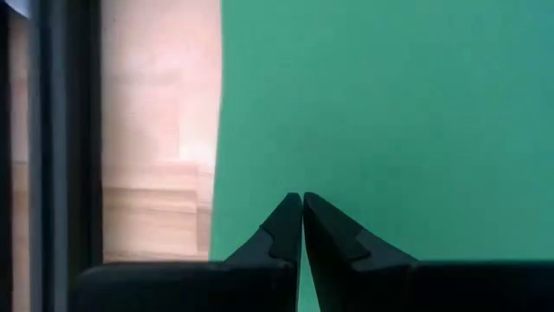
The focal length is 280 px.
[INFO] sensor-to-surface at column 84, row 27 distance: 132 mm.
[INFO] measured depth of the surface at column 476, row 179: 113 mm.
[INFO] distance from camera to the surface at column 231, row 83: 132 mm.
[INFO] the surface at column 35, row 146 depth: 125 mm.
[INFO] the surface at column 230, row 75 depth from viewpoint: 132 mm.
[INFO] distance from camera to the surface at column 299, row 138: 127 mm.
[INFO] the surface at column 135, row 74 observed depth: 140 mm.
[INFO] real distance the surface at column 231, row 83 to the surface at column 299, row 138: 41 mm.
